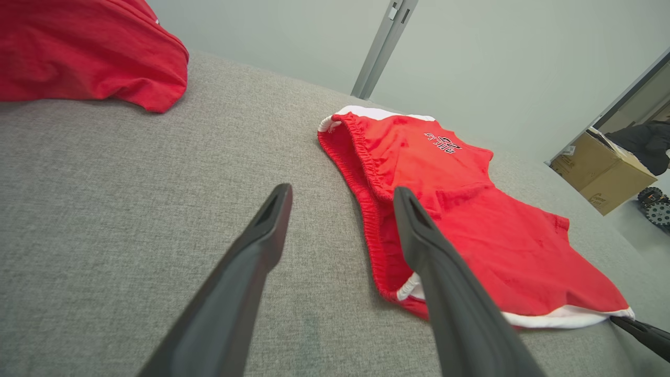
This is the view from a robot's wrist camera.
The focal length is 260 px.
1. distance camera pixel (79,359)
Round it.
4 inches.
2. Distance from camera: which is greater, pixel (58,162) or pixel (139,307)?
Pixel (58,162).
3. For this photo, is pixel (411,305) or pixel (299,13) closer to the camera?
Pixel (411,305).
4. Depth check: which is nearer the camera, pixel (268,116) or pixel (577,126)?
Pixel (268,116).
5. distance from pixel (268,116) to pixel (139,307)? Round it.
8 inches.
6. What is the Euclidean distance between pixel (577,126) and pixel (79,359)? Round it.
56 inches.
